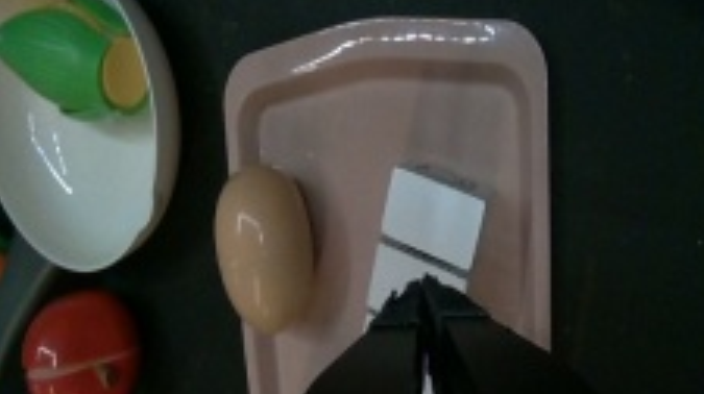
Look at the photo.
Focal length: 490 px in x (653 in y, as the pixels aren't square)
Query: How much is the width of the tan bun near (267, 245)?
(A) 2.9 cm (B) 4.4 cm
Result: B
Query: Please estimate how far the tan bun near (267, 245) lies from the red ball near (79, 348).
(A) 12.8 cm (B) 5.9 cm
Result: A
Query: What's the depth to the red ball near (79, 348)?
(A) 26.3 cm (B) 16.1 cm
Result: A
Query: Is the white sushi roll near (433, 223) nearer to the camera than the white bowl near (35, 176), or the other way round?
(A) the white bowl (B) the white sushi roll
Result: B
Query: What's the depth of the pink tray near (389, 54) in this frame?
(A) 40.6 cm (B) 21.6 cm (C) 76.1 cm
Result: B
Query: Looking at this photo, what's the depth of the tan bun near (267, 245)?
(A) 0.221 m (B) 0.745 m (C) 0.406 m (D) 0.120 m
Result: A
